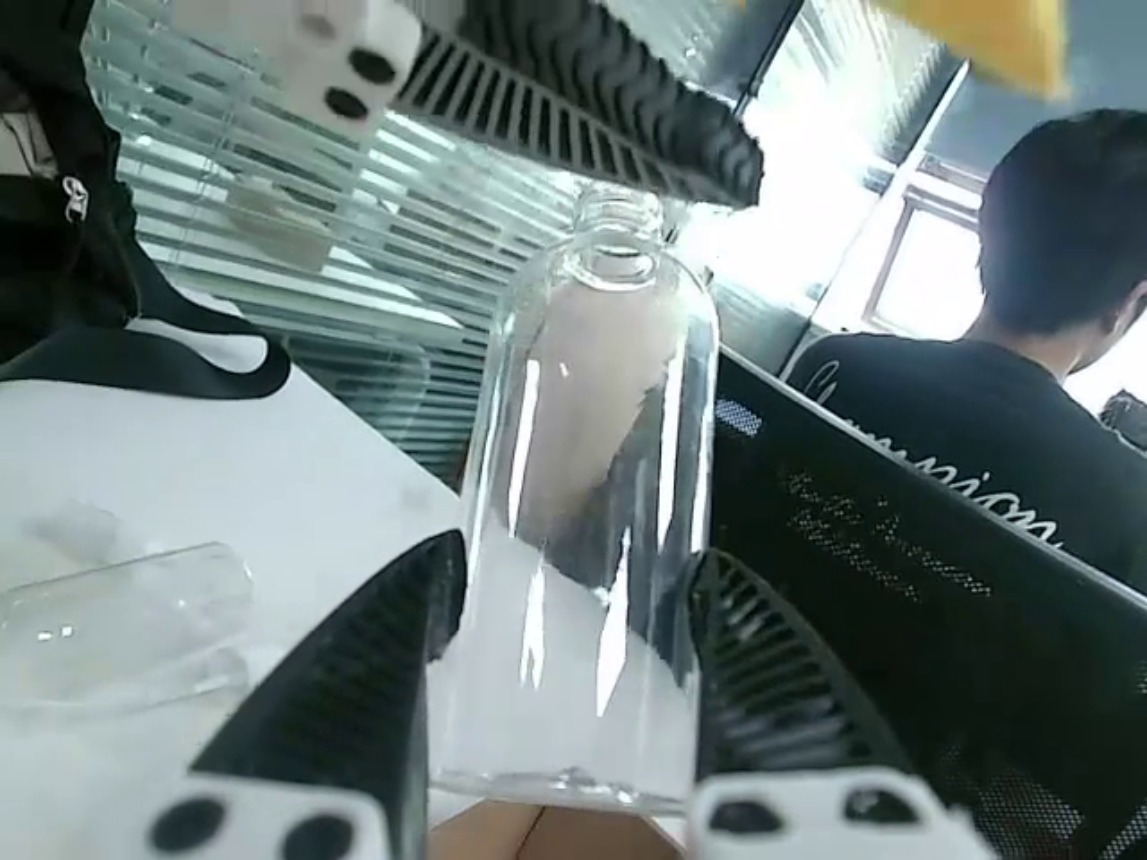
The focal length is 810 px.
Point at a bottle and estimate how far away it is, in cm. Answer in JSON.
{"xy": [567, 672], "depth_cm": 12.7}
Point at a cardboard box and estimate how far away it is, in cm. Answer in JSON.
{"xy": [491, 832], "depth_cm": 29.3}
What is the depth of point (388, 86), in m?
0.108
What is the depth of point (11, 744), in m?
0.251
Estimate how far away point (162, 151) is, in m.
0.899
